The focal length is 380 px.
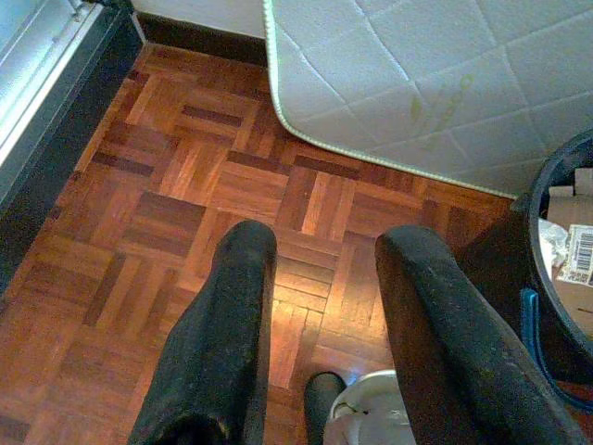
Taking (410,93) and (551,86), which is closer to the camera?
(551,86)

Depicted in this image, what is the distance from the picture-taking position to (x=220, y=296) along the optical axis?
0.07 meters

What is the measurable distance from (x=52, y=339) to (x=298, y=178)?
487 mm

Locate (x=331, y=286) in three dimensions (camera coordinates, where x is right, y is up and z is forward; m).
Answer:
(0.052, -0.111, 0.633)

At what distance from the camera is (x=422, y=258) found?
79 millimetres

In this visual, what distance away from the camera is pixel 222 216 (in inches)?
26.52

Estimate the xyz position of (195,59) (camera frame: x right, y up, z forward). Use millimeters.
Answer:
(-223, 342, 794)

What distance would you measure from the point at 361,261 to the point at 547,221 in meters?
0.28

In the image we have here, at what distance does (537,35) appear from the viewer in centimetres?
39.2

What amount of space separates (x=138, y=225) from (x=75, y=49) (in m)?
0.34

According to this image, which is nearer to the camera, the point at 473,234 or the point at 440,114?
the point at 440,114

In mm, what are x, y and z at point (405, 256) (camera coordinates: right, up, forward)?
(23, -8, 82)

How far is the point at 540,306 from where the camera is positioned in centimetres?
35.0

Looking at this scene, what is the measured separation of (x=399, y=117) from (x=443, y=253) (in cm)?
53.0

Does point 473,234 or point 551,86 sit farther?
point 473,234

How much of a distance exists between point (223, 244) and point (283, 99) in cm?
56.0

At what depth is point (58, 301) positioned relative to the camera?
617 mm

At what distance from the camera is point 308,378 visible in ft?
1.92

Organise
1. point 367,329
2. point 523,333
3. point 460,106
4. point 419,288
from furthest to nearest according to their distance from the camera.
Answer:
point 367,329, point 460,106, point 523,333, point 419,288

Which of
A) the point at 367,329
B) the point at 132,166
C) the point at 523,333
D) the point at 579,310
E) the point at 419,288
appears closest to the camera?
the point at 419,288

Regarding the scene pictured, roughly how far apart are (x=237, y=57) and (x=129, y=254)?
0.45m

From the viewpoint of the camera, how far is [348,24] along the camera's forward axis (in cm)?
44.4

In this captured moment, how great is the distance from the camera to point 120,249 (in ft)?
2.13
